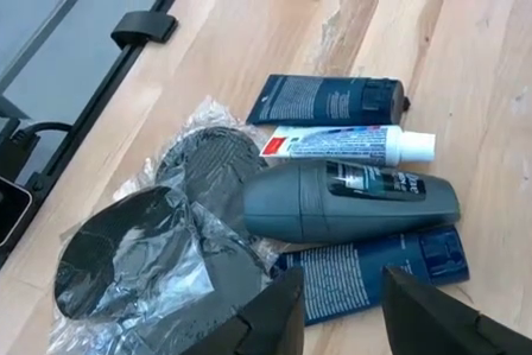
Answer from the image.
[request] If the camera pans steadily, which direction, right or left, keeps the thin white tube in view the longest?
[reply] right
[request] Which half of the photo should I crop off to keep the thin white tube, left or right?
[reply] left
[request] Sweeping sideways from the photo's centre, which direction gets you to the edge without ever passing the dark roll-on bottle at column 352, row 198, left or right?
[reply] left
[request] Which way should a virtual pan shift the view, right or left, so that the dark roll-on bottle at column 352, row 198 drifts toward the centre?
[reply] right
